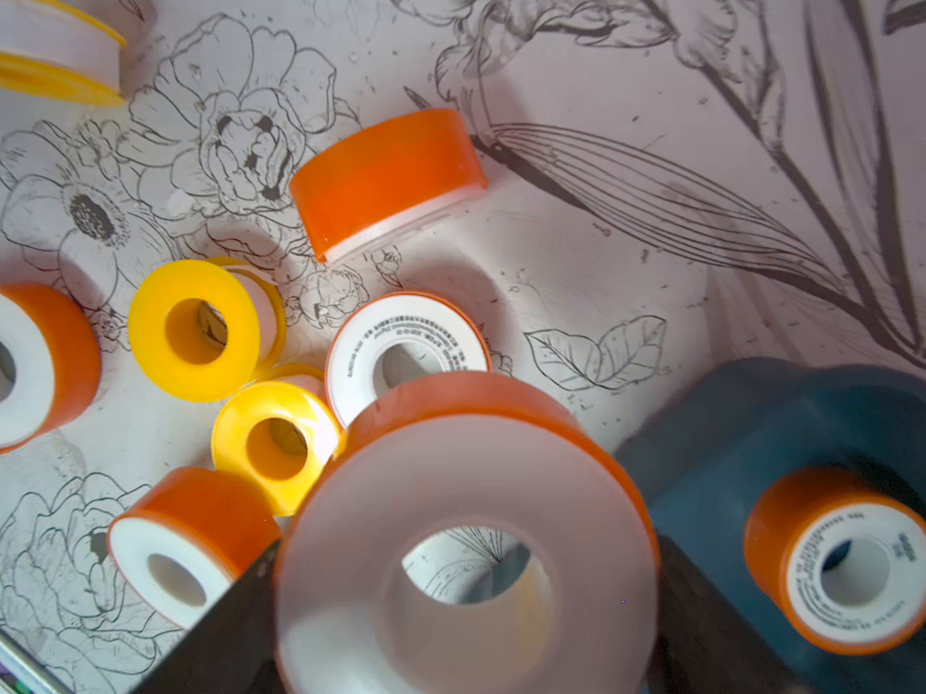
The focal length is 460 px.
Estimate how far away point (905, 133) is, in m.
0.206
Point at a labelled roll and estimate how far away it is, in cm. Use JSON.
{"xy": [844, 554], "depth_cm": 21.8}
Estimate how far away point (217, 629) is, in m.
0.070
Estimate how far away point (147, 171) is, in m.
0.214
